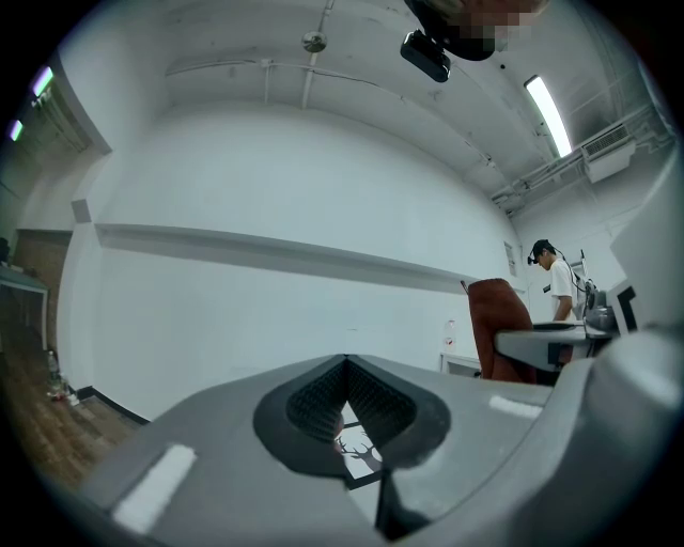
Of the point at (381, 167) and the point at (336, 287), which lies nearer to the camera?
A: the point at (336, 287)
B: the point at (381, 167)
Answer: A
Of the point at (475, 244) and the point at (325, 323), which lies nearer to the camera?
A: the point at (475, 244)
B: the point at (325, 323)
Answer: B
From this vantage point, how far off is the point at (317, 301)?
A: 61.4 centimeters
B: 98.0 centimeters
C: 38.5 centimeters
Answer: B
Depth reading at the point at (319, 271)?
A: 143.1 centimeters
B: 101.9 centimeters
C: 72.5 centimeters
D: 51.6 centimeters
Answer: B
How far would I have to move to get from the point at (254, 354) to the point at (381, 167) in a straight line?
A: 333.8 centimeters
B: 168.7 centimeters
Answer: B
